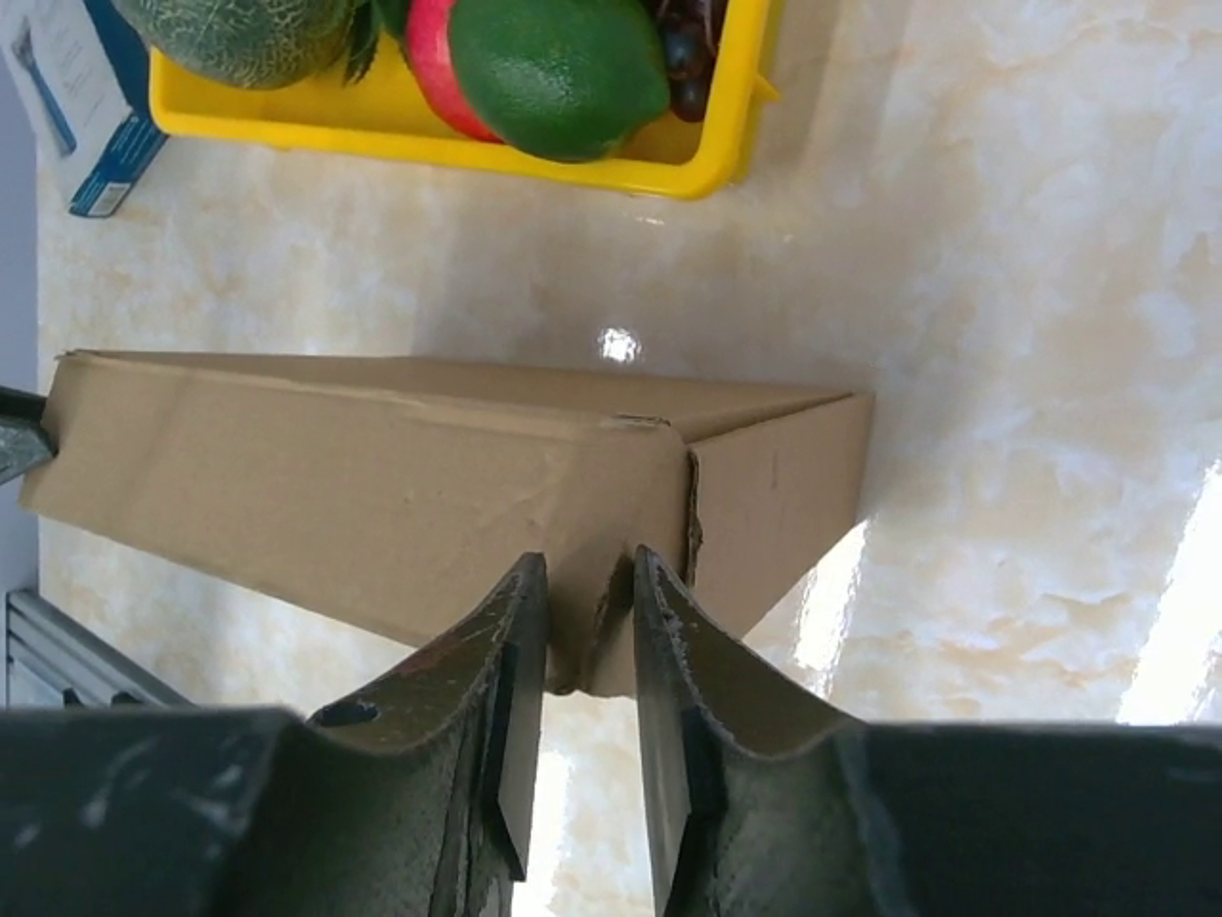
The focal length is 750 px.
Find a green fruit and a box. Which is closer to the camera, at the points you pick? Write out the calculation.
Green fruit: pixel (562, 75), depth ≈ 25.1 cm
Box: pixel (367, 491), depth ≈ 18.6 cm
Compare the depths: 18.6 < 25.1
Answer: box
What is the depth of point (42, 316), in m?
0.655
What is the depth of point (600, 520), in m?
0.151
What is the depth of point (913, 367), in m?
0.305
